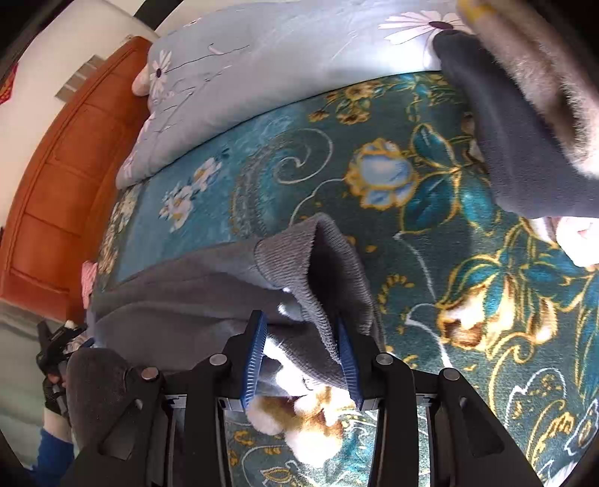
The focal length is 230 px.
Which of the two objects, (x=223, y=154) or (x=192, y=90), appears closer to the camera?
(x=223, y=154)

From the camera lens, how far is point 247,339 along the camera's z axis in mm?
91

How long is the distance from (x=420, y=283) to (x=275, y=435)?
0.183m

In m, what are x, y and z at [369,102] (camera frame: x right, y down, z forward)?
(0.086, -0.190, 0.225)

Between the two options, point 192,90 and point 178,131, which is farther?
point 192,90

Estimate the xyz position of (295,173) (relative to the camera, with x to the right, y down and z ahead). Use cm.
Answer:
(-0.4, -9.6, 24.9)

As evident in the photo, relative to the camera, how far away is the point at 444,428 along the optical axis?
0.047 meters

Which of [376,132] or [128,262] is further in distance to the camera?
[128,262]

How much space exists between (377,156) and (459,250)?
0.391 ft

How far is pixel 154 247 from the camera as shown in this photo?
41.7 centimetres

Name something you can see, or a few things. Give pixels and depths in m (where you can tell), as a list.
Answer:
- quilt (284,63): 0.294 m
- orange wooden headboard (63,180)
- ribbed grey cuff (321,270)

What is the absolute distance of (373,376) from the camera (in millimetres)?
72

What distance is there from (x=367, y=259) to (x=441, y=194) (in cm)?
8.4

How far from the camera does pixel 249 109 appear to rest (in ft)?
1.069

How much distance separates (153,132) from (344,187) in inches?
28.07

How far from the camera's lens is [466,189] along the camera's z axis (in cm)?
14.4

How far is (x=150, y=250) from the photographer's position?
16.81 inches

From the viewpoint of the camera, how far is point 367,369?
0.247 ft
